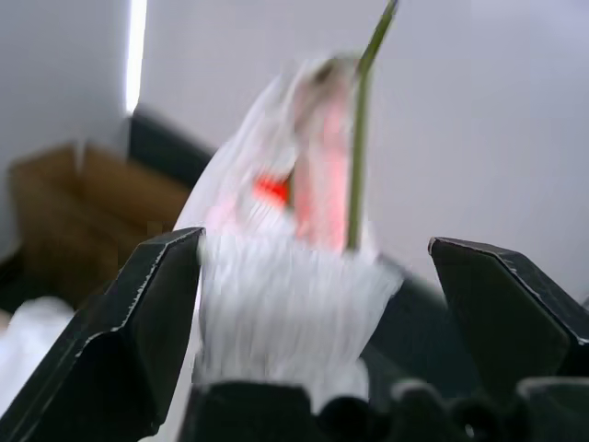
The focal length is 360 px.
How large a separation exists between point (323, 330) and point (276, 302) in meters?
0.014

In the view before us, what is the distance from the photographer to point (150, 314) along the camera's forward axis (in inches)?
2.57

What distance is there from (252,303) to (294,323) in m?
0.011

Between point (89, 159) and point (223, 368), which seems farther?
point (89, 159)

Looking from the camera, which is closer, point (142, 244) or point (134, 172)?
point (142, 244)

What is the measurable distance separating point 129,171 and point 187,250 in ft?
2.754

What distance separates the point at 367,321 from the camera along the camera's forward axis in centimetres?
9.4

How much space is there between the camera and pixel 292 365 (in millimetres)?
88

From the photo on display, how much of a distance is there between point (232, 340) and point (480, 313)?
5.7cm

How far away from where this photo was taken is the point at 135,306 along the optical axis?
0.201ft

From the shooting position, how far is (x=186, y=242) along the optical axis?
8.3cm

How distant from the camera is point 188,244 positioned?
0.083 meters

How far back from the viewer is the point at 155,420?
0.069 metres

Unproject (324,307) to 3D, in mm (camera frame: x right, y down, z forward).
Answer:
(9, 21, 90)

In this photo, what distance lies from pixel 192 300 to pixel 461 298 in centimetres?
6.5

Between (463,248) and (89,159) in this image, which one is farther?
(89,159)

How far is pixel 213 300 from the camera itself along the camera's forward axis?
0.284 ft

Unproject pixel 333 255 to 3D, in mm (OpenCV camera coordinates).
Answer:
(12, 9, 97)

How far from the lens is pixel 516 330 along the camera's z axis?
0.069m

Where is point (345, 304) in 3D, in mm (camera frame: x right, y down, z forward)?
(14, 21, 92)

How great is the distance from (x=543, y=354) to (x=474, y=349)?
0.021 metres
